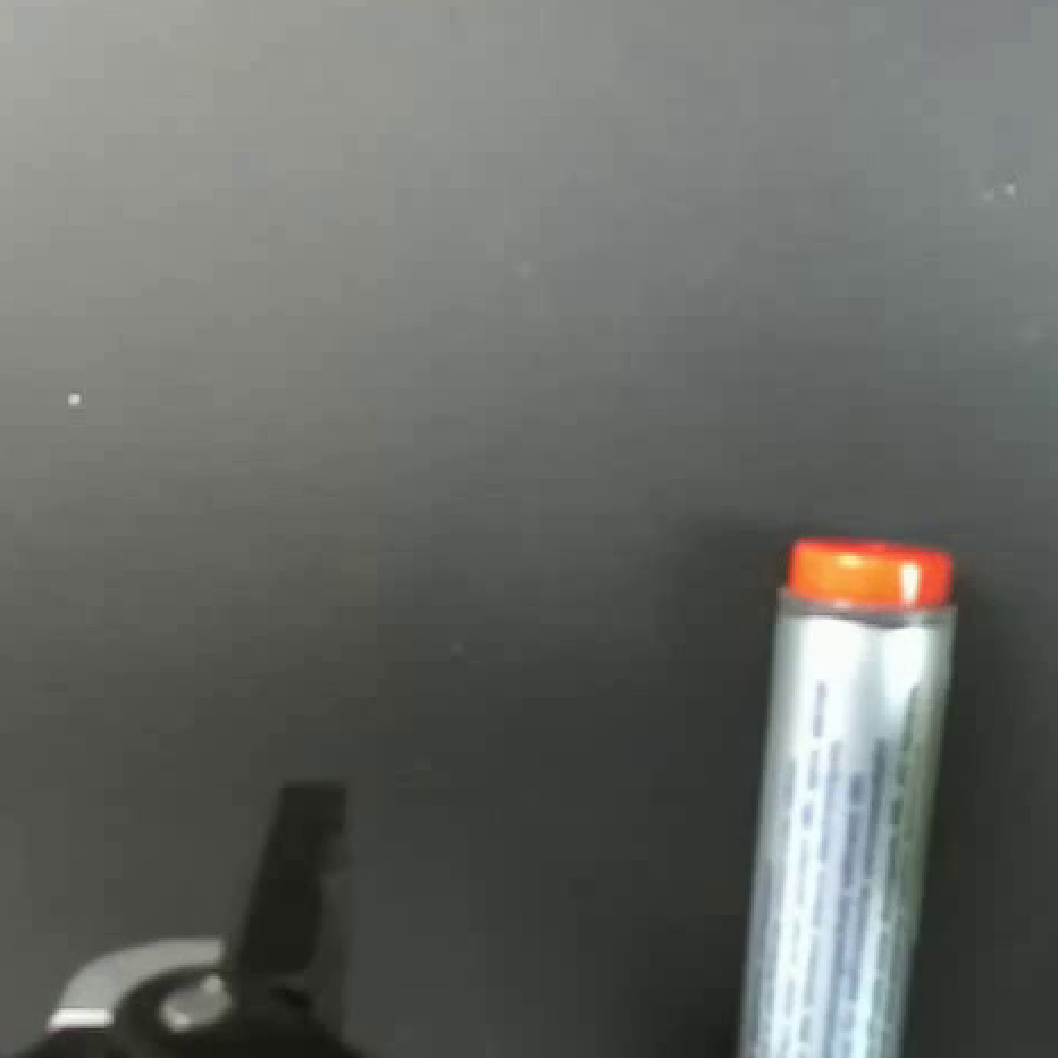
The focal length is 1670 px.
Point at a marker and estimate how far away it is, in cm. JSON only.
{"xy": [843, 870], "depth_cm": 18.0}
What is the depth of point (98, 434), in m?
0.193
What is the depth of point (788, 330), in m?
0.188
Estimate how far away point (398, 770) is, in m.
0.198
